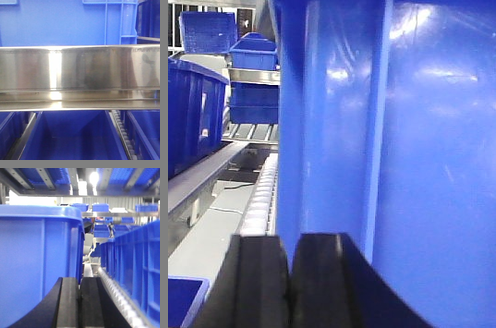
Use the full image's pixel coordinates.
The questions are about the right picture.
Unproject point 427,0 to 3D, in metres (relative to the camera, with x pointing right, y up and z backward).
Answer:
(0.038, 0.065, -0.184)

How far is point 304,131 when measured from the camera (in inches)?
7.66

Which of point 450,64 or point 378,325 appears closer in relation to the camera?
point 378,325

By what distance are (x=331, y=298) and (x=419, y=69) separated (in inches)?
5.05

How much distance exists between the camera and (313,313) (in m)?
0.082

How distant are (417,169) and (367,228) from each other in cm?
3.3

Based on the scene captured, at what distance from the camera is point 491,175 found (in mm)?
206

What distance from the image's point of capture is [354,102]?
0.634 ft

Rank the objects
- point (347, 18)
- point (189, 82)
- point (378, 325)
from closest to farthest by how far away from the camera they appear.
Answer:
point (378, 325) → point (347, 18) → point (189, 82)

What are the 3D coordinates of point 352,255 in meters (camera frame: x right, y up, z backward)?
(0.004, -0.020, -0.102)

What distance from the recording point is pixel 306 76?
0.190 meters

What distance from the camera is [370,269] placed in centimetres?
9.8

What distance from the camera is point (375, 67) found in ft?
0.614

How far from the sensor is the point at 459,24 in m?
0.188

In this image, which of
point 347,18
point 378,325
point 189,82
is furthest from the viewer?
point 189,82

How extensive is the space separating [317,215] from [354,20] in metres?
0.085

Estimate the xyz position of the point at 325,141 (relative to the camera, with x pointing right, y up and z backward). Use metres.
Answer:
(-0.003, 0.010, -0.195)

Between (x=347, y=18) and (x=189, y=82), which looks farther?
(x=189, y=82)

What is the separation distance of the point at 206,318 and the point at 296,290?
0.018m

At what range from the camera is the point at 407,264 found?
0.702 ft

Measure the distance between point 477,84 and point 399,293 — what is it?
0.099 meters

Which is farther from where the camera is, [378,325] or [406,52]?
[406,52]
